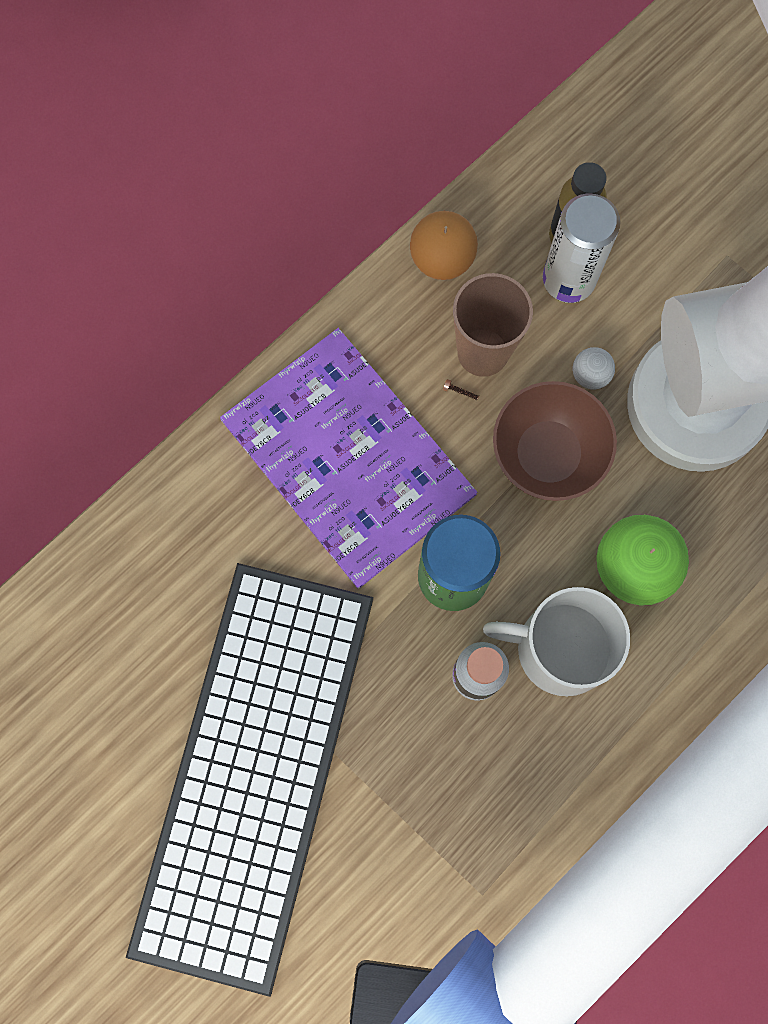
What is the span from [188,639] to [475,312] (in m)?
0.41

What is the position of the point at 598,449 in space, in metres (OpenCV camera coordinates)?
(0.201, -0.059, 1.202)

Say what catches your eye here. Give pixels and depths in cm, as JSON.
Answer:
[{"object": "ball", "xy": [593, 368], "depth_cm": 119.9}, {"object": "keyboard", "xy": [251, 781], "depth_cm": 114.0}]

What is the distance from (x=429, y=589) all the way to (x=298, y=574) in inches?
5.39

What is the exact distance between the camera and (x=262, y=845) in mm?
1126

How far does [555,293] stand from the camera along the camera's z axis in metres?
1.24

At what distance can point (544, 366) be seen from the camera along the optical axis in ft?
4.07

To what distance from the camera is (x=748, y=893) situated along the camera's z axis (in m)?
1.95

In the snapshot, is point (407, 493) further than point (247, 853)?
Yes

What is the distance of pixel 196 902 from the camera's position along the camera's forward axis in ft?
3.67

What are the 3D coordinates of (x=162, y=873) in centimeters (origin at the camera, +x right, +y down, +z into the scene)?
(-19.3, 31.5, 112.0)

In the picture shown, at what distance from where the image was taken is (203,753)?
114.3 centimetres

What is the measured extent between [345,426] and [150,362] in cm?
99.4

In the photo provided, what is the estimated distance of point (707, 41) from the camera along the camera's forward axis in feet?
4.32

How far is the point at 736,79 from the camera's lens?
4.294 feet

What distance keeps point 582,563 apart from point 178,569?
14.83 inches

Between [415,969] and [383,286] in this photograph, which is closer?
[415,969]

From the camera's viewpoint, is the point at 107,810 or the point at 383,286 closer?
the point at 107,810
